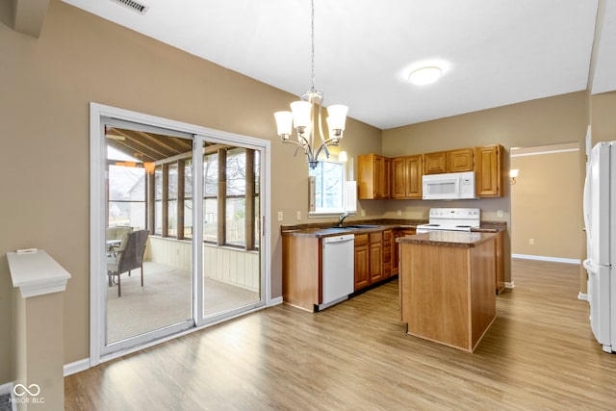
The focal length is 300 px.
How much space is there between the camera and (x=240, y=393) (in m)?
2.03

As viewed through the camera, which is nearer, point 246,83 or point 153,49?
point 153,49

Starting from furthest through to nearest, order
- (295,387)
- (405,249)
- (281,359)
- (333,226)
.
(333,226), (405,249), (281,359), (295,387)

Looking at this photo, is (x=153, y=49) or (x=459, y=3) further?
(x=153, y=49)

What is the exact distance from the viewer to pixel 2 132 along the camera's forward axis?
2.03 meters

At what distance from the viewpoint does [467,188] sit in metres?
4.65

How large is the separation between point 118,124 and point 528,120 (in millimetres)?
5299

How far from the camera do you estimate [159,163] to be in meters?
2.95

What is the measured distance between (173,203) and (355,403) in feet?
7.85

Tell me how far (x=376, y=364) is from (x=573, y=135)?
13.9ft

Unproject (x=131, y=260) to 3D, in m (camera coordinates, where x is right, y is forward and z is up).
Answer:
(-1.65, 2.81, -0.51)

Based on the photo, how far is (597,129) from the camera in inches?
127

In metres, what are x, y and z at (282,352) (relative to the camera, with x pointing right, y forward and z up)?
(-0.22, 2.58, -1.26)

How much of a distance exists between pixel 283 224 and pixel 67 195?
226cm

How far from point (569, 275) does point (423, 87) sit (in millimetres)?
4389

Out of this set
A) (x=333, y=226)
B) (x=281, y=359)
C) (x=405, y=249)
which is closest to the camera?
(x=281, y=359)

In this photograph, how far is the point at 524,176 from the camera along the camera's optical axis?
7.10m

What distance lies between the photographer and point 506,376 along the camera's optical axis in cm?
221

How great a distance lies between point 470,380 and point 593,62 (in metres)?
3.26

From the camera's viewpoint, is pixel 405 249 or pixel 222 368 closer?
pixel 222 368

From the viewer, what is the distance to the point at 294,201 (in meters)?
4.09

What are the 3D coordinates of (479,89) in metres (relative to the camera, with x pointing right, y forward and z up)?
(2.30, 4.03, 1.55)

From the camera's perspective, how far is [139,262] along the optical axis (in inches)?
113
